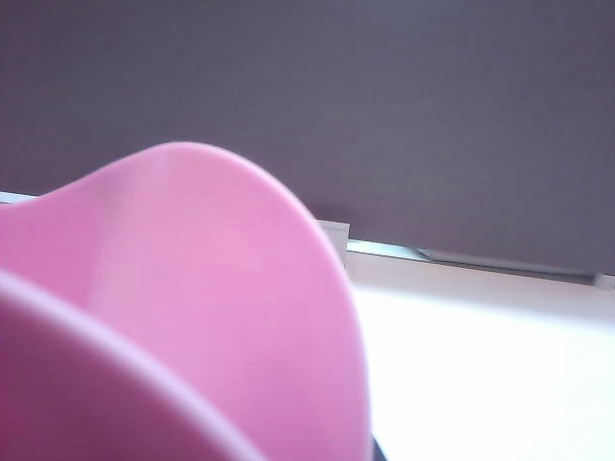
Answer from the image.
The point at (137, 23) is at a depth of 55 centimetres.
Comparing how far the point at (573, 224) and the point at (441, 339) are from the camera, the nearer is the point at (441, 339).
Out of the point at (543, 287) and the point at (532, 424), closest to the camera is the point at (532, 424).
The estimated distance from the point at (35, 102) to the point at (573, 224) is 71 centimetres.
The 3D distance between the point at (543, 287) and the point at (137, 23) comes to 59 centimetres.
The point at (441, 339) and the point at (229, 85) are 38 centimetres apart.
